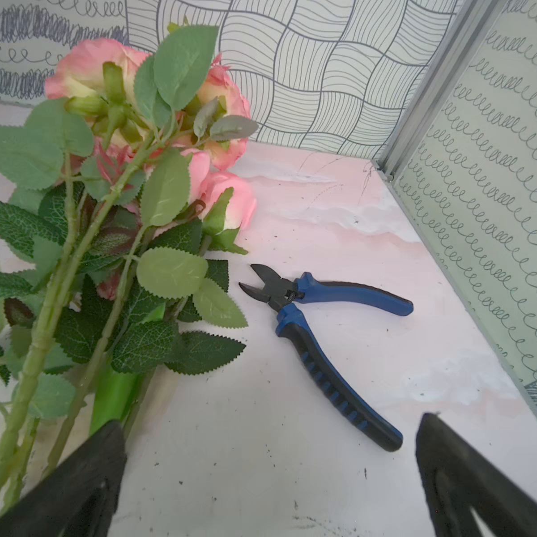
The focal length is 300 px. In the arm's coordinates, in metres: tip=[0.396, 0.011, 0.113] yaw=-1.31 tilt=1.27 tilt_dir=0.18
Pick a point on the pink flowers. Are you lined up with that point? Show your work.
Pink flowers: at (115, 218)
Spot straight below the gripper: (224, 498)
Error right in the image ≈ -0.092 m
Error up in the image ≈ 0.122 m
Image right, in the arm's axes = (cos(yaw), sin(yaw)) = (cos(-1.31), sin(-1.31)) = (0.258, -0.966)
Image up, in the arm's axes = (-sin(yaw), cos(yaw)) = (0.966, 0.258)
Move = error right · image right + error up · image up = -0.092 · (0.258, -0.966) + 0.122 · (0.966, 0.258) = (0.094, 0.120) m
Target = tip + move = (0.396, 0.011) + (0.094, 0.120) = (0.490, 0.131) m
Distance to move = √(0.094² + 0.120²) = 0.152 m
Lined up (within 0.02 m)? 0.152 ≥ 0.02, so no
